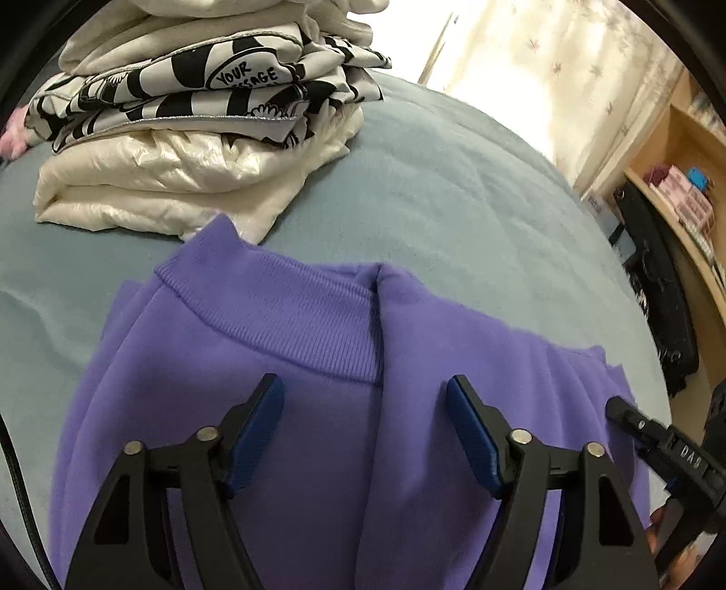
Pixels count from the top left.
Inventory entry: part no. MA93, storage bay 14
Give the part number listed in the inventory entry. MA93
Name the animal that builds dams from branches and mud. The beaver
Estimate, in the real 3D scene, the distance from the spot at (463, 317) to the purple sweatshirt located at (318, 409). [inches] About 3.4 inches
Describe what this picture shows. Black gripper fingers are positioned over a purple garment on a grey-green bed-like surface, with a stack of folded fabric behind it and a wooden shelf to the right.
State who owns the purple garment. Can't tell from the photo
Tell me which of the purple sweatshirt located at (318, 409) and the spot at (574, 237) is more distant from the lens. The spot at (574, 237)
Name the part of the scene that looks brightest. The curtained area at the top
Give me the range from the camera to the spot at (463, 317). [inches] About 5.6 inches
